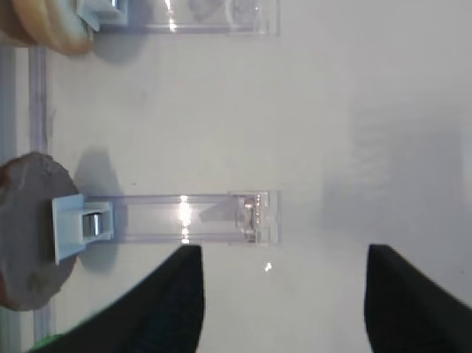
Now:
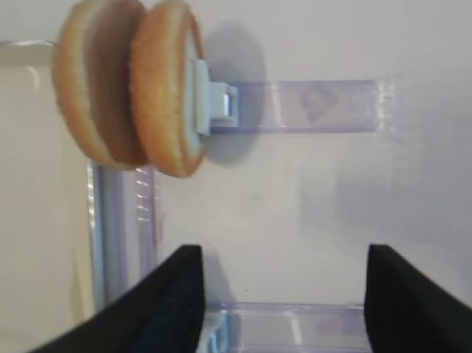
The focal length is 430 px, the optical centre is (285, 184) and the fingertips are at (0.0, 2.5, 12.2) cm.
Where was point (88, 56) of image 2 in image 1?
out of view
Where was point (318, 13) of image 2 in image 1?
out of view
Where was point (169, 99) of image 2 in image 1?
out of view
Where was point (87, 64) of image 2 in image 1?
out of view
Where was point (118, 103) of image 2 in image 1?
out of view
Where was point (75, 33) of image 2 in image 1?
out of view
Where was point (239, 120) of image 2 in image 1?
[129, 20]
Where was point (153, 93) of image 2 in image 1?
out of view
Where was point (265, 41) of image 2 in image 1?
out of view
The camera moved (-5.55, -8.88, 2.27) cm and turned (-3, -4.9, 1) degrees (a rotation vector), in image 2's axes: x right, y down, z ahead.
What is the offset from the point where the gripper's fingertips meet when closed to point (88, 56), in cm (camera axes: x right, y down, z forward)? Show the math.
Match in image 1: out of view, so can't triangulate
Depth by eye ≈ 19.7 cm
Right of the camera = (x - centre x) · depth / focal length = (88 - 285) · 19.7 / 430 = -9.0 cm
Down from the camera = (y - centre y) · depth / focal length = (56 - 184) · 19.7 / 430 = -5.9 cm
From the fingertips = (right, down, depth) - fingertips = (-9.0, -5.9, 19.7) - (0.0, 2.5, 12.2) = (-9.0, -8.4, 7.5) cm
Between the fingers? no
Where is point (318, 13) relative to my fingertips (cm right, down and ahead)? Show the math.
Match in image 1: out of view, so can't triangulate
Depth by eye ≈ 27.6 cm
Right of the camera = (x - centre x) · depth / focal length = (318 - 285) · 27.6 / 430 = 2.1 cm
Down from the camera = (y - centre y) · depth / focal length = (13 - 184) · 27.6 / 430 = -11.0 cm
From the fingertips = (right, down, depth) - fingertips = (2.1, -11.0, 27.6) - (0.0, 2.5, 12.2) = (2.1, -13.5, 15.4) cm
Between the fingers? no
